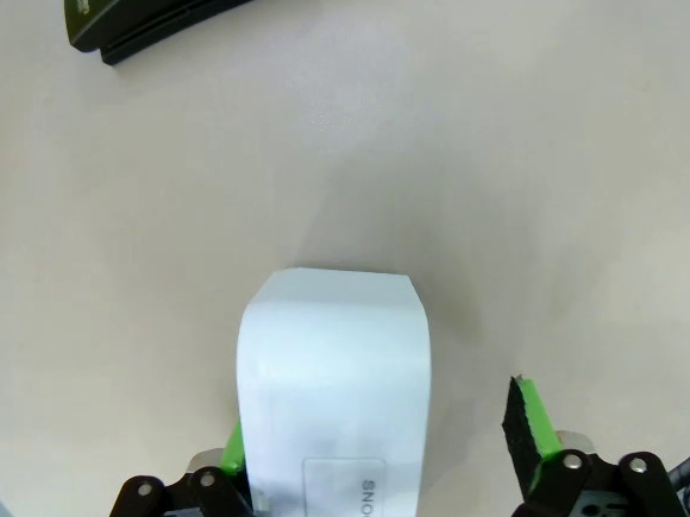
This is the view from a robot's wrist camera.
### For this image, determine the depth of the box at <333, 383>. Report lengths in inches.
roughly 3.7 inches

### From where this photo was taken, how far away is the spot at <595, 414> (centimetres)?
roughly 17.2 centimetres

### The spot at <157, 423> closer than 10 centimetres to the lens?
no

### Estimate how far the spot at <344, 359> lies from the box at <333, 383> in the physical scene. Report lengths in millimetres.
roughly 6 millimetres

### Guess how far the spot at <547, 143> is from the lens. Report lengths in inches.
roughly 6.0 inches

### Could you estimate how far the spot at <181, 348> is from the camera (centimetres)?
roughly 17.6 centimetres

